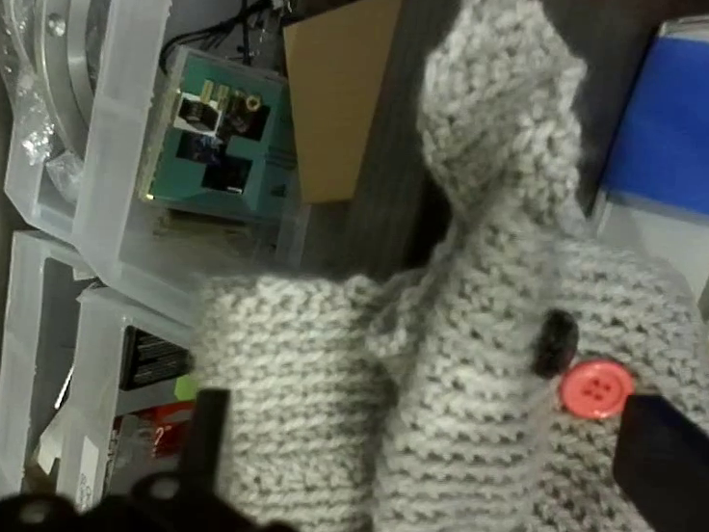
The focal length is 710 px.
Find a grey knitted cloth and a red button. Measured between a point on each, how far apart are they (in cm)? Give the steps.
Grey knitted cloth: at (409, 448), depth ≈ 17.4 cm
Red button: at (598, 385), depth ≈ 19.2 cm
Difference across the image ≈ 5.6 cm
Depth difference = 19.2 - 17.4 = 1.8 cm
Straight-line distance = √(difference across the image² + depth difference²) = √(5.6² + 1.8²) = 5.9 cm
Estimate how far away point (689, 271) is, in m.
0.221
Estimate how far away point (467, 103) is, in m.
0.173
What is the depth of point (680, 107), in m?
0.215
